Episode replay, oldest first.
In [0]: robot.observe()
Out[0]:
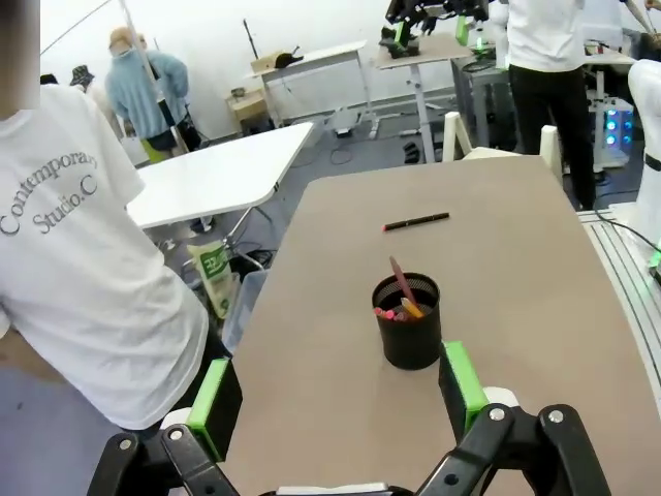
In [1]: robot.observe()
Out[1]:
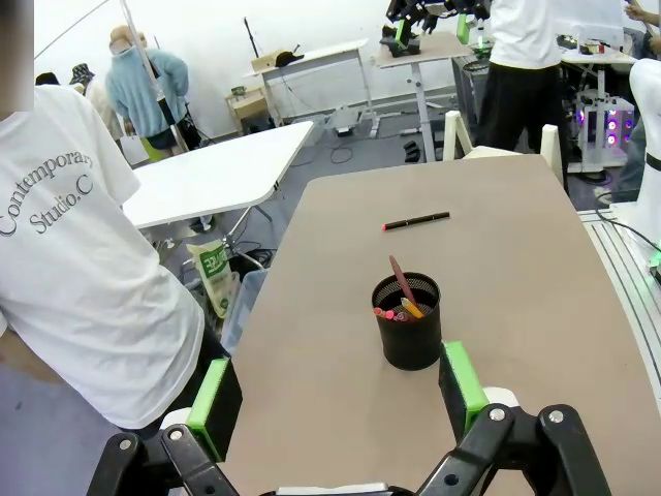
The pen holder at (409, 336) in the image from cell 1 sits forty-two centimetres from the camera.
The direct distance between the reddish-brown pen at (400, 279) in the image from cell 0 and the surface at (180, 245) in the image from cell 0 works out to two hundred ninety centimetres.
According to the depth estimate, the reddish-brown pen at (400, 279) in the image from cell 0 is forty-six centimetres from the camera.
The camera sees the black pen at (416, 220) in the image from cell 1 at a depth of seventy-one centimetres.
